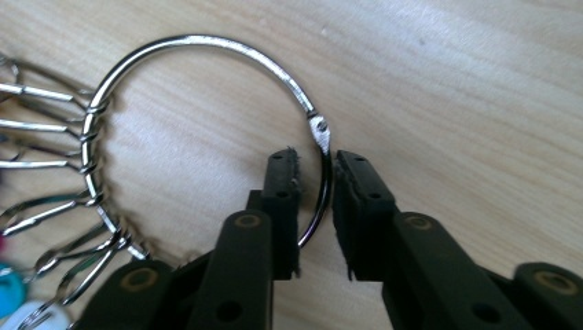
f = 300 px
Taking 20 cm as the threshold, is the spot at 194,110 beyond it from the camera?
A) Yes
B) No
B
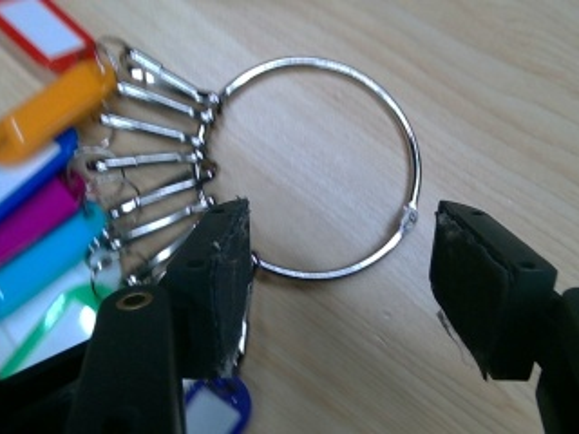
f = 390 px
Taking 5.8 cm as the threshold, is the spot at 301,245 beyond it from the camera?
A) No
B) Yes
B
